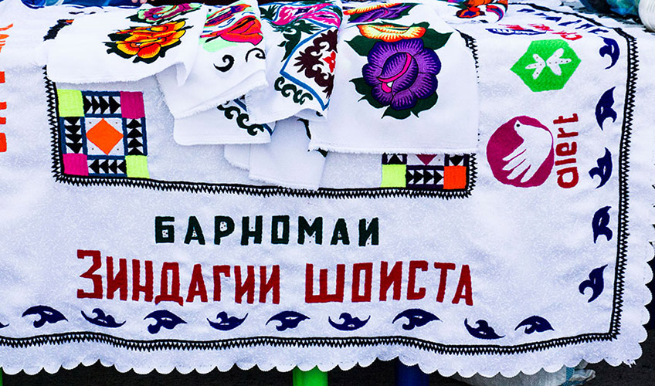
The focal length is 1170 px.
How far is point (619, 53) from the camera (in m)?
1.91
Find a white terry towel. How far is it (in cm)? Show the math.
Pixel: (222, 126)
Opposite edges: (173, 129), (274, 125)
Size in the image = √((274 − 173)² + (129 − 125)²) = 101 px
Real size ≈ 16.1 cm
Distance from the camera = focal length × real size ÷ size in the image = 1170 × 16.1 ÷ 101 = 186.5 cm
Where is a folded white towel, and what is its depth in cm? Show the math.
Pixel: (127, 45)
Opposite edges: (48, 60), (201, 29)
Size in the image = √((201 − 48)² + (60 − 29)²) = 156 px
Real size ≈ 24.9 cm
Distance from the camera = focal length × real size ÷ size in the image = 1170 × 24.9 ÷ 156 = 186.8 cm
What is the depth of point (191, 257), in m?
1.94
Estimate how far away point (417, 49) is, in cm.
187.7
